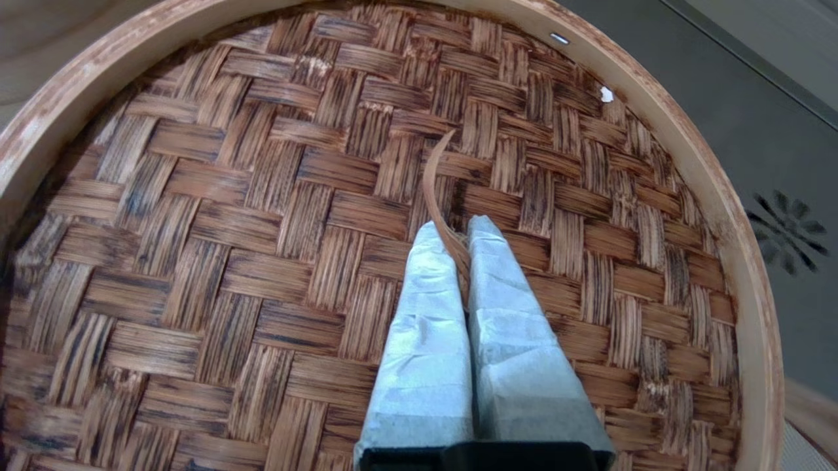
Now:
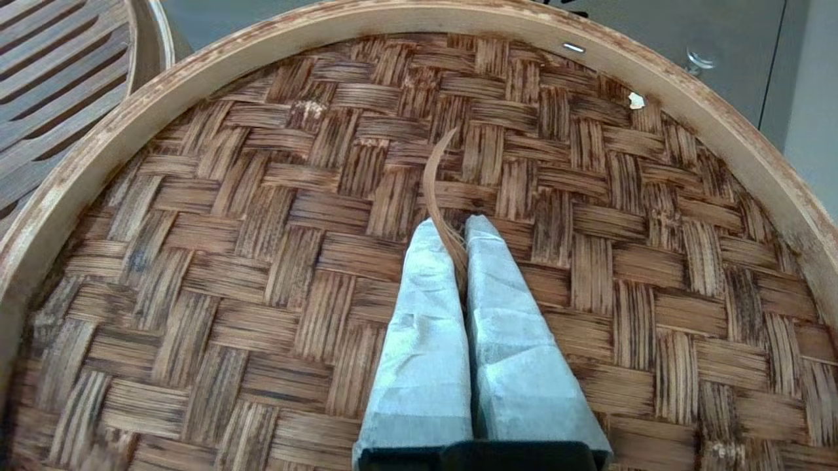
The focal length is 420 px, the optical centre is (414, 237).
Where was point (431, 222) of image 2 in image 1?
moved
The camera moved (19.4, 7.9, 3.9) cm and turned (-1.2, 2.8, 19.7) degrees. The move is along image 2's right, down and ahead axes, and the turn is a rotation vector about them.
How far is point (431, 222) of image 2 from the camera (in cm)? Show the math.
Match in image 1: it moved, so can't triangulate
Depth by eye ≈ 13.5 cm
